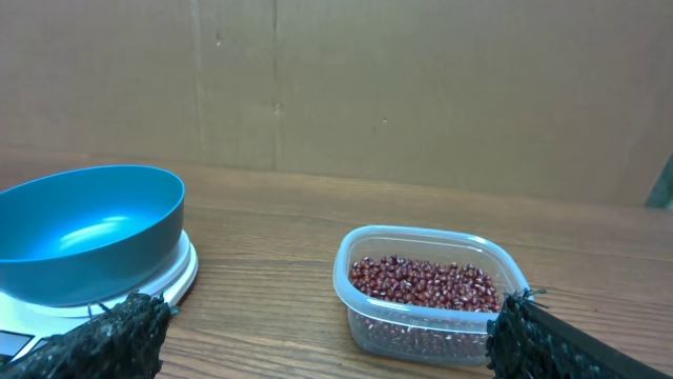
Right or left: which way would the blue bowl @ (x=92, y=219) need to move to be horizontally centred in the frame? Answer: right
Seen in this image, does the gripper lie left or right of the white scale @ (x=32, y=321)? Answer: right
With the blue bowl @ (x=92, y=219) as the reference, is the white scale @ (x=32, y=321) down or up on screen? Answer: down
